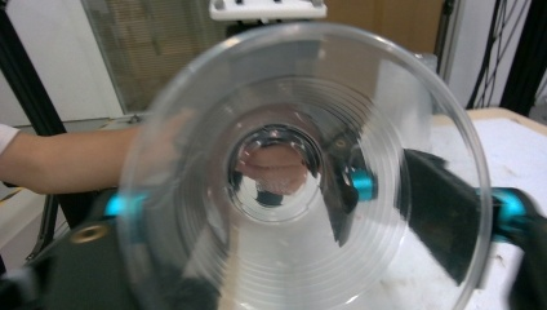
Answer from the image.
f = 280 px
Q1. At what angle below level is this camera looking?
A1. 29°

